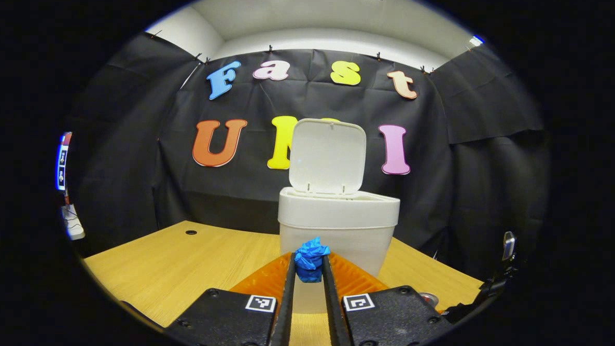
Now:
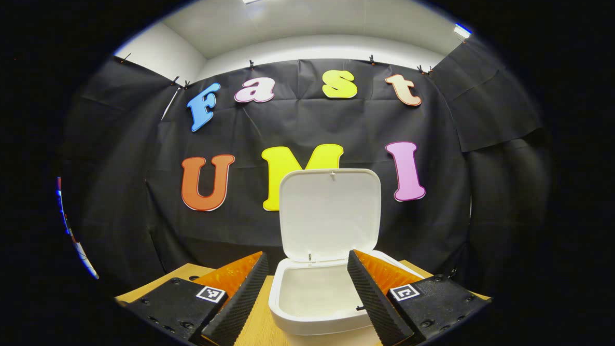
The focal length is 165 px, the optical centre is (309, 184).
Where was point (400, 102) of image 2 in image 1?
[397, 94]
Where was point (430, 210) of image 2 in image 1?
[414, 190]
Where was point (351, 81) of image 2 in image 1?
[357, 71]
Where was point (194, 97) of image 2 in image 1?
[214, 72]
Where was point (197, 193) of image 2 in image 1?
[207, 151]
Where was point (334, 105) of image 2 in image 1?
[339, 89]
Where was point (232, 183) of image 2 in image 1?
[241, 143]
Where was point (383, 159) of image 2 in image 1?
[375, 137]
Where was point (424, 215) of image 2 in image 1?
[409, 193]
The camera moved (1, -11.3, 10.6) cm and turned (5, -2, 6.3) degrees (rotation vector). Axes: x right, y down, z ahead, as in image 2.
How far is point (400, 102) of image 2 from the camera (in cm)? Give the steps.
Match in image 1: (397, 94)
Lens distortion: too large to triangulate
Estimated depth ≈ 67.8 cm
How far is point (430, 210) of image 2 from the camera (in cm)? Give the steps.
Match in image 1: (414, 190)
Lens distortion: too large to triangulate
Estimated depth ≈ 62.5 cm
